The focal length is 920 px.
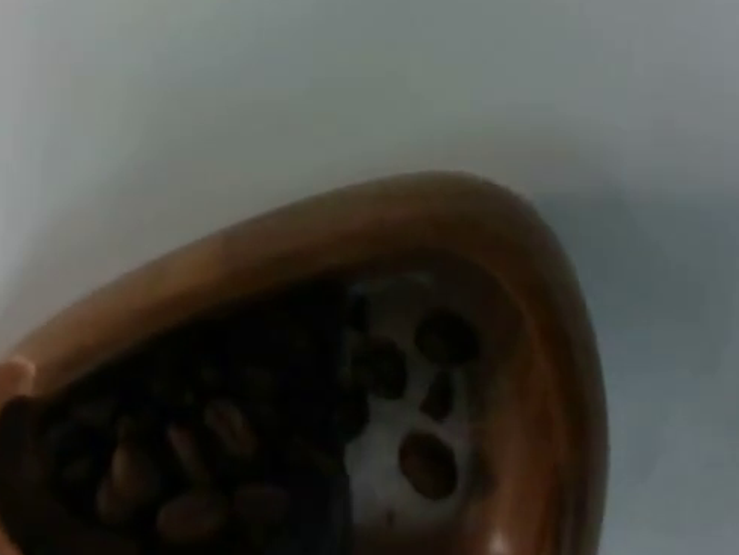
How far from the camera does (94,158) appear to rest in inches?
5.74

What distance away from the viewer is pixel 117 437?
139 millimetres

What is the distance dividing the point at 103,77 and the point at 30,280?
35 millimetres

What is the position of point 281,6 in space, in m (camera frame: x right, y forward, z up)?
(-0.014, 0.143, 0.042)

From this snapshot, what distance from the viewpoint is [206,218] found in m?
0.148

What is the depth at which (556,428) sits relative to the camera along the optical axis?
5.18 inches

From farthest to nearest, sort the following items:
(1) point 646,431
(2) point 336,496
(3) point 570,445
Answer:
(1) point 646,431 → (3) point 570,445 → (2) point 336,496

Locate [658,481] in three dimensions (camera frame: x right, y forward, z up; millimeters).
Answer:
(48, 156, -34)

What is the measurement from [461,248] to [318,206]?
2.1 cm

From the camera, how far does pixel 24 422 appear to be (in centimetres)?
13.5

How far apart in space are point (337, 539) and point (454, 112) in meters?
0.075

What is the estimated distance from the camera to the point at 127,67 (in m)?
0.144

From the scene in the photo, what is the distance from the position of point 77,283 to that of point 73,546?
41 mm

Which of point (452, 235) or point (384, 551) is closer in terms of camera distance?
point (452, 235)

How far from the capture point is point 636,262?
0.150 metres

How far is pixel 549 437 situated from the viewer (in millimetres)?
133

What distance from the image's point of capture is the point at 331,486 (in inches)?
4.33

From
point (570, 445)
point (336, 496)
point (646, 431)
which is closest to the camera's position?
point (336, 496)

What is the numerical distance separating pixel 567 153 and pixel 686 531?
6.7 centimetres

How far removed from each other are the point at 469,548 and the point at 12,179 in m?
0.093

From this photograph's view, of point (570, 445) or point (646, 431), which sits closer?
point (570, 445)

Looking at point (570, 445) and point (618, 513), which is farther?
point (618, 513)

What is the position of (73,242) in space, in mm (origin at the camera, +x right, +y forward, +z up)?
(-48, 148, 6)
